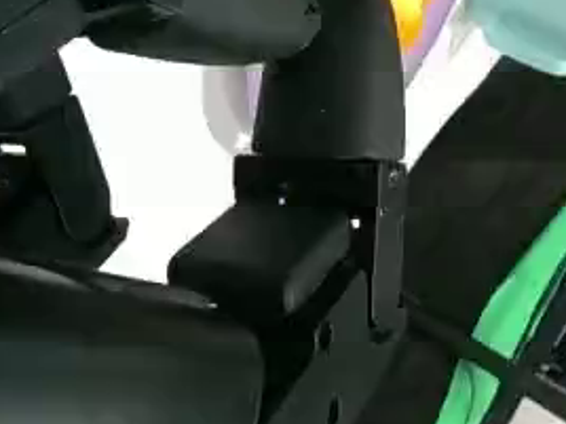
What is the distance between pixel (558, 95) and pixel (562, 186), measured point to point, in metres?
The distance is about 0.128 metres.
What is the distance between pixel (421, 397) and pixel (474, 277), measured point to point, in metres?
The distance is about 0.148 metres.
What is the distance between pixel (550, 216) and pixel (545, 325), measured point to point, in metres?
The distance is about 0.340 metres.
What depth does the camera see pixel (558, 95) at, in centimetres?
Maybe 103.9 centimetres.
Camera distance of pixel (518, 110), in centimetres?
Depth: 103.7 centimetres.
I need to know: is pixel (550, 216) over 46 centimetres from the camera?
Yep.
